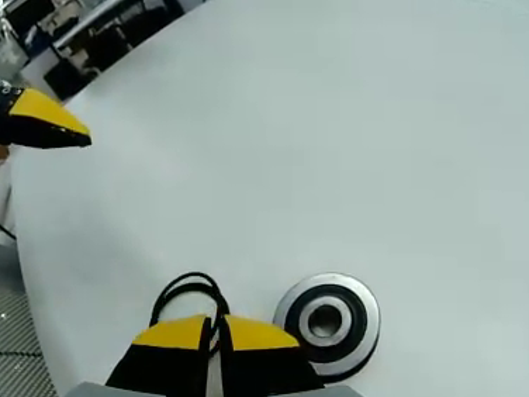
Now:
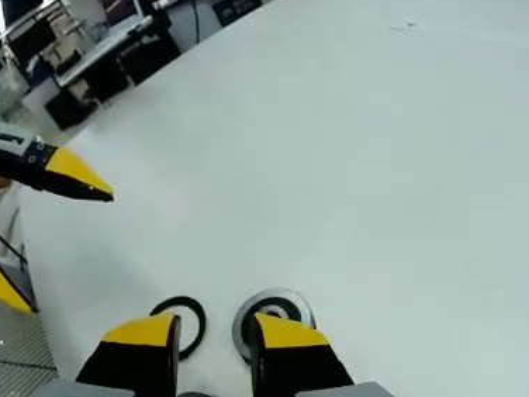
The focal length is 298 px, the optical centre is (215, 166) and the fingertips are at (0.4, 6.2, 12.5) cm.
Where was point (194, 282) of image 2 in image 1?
[203, 259]
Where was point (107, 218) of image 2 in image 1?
[100, 187]
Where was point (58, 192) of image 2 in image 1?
[29, 143]
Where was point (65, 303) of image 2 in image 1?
[52, 285]
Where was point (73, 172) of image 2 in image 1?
[42, 113]
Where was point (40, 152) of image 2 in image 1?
[4, 96]
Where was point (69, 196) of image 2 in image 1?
[42, 146]
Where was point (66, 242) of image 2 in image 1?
[54, 215]
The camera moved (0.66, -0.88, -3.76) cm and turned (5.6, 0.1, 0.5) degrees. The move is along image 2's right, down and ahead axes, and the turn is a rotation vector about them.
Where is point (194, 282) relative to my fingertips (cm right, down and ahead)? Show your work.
In image 1: (203, 259)
Lens distortion: too large to triangulate
Depth by eye ≈ 19.3 cm
Right of the camera ≈ -1.4 cm
Down from the camera ≈ 7.9 cm
From the fingertips = (right, down, depth) - fingertips = (-1.4, 7.9, 19.3) - (0.4, 6.2, 12.5) = (-1.8, 1.7, 6.8) cm
If I closed now, would that point be between the fingertips? no
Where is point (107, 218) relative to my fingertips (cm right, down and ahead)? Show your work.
In image 1: (100, 187)
Lens distortion: small
With the camera's turn undone = (100, 187) rotated by (-5.6, -0.1, -0.5) degrees = (98, 218)
Disparity in x = 98 - 107 = -9 px, too small to triangulate
Depth by eye ≈ 28.9 cm
Right of the camera ≈ -11.0 cm
Down from the camera ≈ 5.3 cm
From the fingertips = (right, down, depth) - fingertips = (-11.0, 5.3, 28.9) - (0.4, 6.2, 12.5) = (-11.4, -0.9, 16.4) cm
If I closed now, would that point be between the fingertips? no
